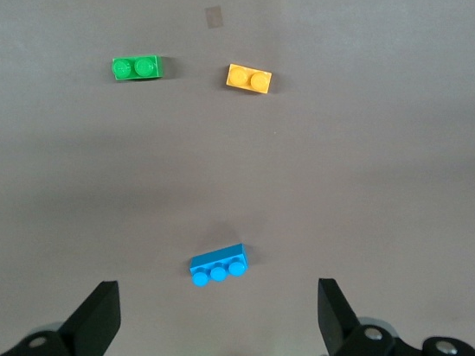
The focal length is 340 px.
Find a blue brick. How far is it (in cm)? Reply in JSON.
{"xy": [215, 265], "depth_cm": 56.4}
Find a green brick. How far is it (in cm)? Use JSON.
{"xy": [128, 68], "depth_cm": 46.9}
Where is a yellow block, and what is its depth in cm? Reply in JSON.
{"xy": [247, 78], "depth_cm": 49.1}
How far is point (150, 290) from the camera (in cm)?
61.1
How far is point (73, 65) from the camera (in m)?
0.51
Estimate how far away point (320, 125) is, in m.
0.55
